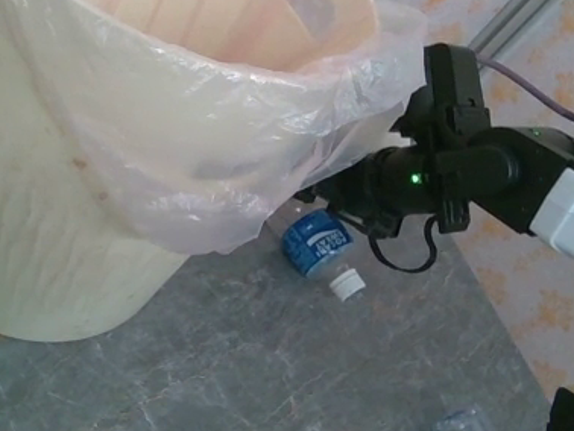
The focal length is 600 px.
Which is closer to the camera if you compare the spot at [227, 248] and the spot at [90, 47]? spot at [90, 47]
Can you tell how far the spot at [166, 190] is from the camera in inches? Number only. 10.7
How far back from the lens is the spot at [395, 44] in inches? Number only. 11.8
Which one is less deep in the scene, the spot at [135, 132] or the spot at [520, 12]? spot at [135, 132]
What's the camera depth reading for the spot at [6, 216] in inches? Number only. 12.6
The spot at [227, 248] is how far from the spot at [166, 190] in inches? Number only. 2.0
